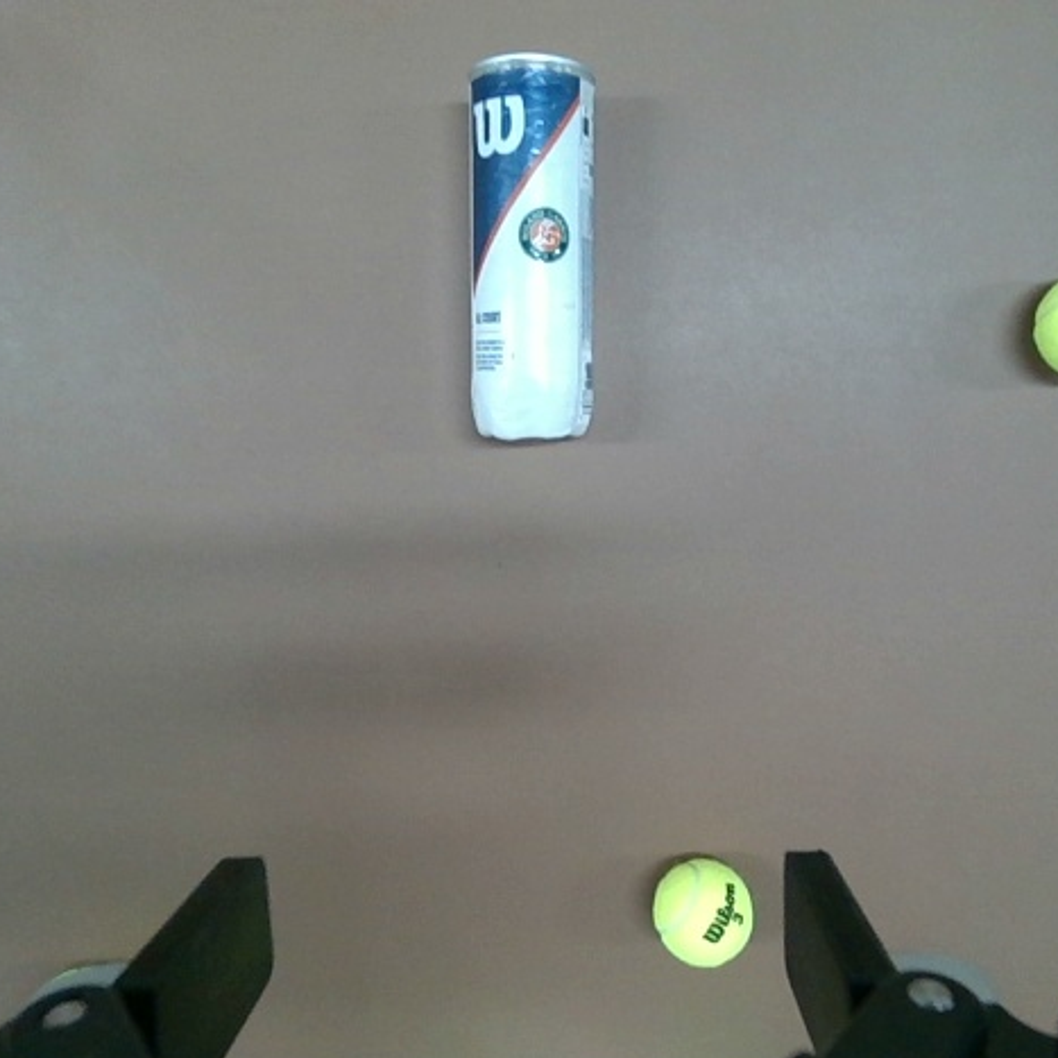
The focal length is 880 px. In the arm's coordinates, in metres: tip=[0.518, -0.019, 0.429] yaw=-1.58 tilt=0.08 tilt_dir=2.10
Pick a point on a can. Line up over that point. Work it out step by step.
Can: at (531, 100)
Going straight down, the gripper lands at: (605, 535)
Gap right in the image ≈ -0.036 m
Gap up in the image ≈ 0.254 m
Image right, in the arm's axes = (cos(yaw), sin(yaw)) = (cos(-1.58), sin(-1.58)) = (-0.009, -1.000)
Image up, in the arm's axes = (-sin(yaw), cos(yaw)) = (1.000, -0.009)
Move = gap right · image right + gap up · image up = -0.036 · (-0.009, -1.000) + 0.254 · (1.000, -0.009) = (0.254, 0.034) m
New position = tip + move = (0.518, -0.019) + (0.254, 0.034) = (0.772, 0.015) m
Length of the move = √(0.254² + 0.034²) = 0.256 m
Lined up before the move (within 0.02 m)? 0.256 ≥ 0.02, so no
